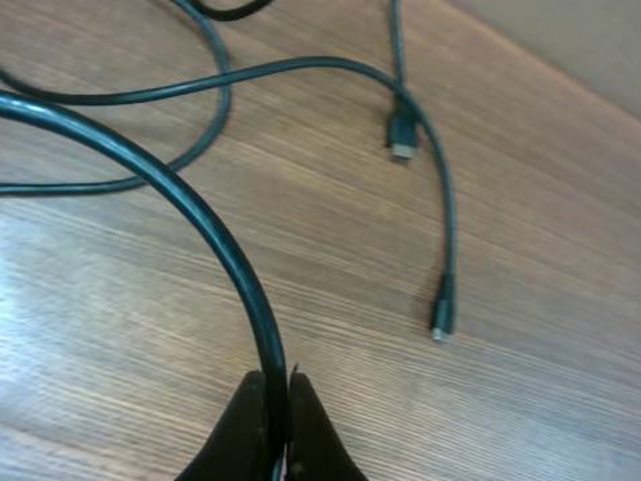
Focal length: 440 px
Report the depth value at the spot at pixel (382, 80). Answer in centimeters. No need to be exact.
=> 31
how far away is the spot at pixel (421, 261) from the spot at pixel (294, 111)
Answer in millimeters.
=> 127
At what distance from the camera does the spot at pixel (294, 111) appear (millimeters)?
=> 276
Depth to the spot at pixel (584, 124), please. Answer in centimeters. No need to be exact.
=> 38
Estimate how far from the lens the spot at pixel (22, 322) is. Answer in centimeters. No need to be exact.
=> 19
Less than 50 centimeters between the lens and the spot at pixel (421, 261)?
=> yes
